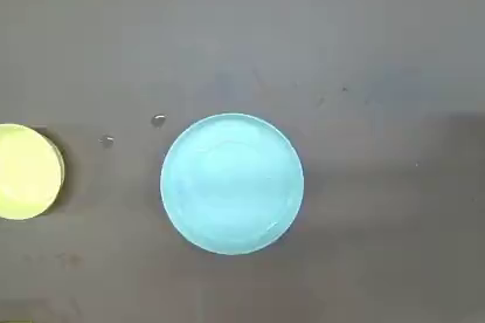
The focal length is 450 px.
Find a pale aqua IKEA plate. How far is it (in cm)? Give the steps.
Position in the image: (231, 173)
Endpoints: (160, 184), (303, 184)
Size in pixels = 303 - 160 = 143 px
True size: about 18.4 cm
Distance from the camera = focal length * true size / size in pixels = 450 * 18.4 / 143 = 57.9 cm
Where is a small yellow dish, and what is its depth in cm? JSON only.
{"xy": [14, 167], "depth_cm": 59.0}
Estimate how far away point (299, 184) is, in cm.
58.5
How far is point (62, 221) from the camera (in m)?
0.612
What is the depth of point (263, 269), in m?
0.625
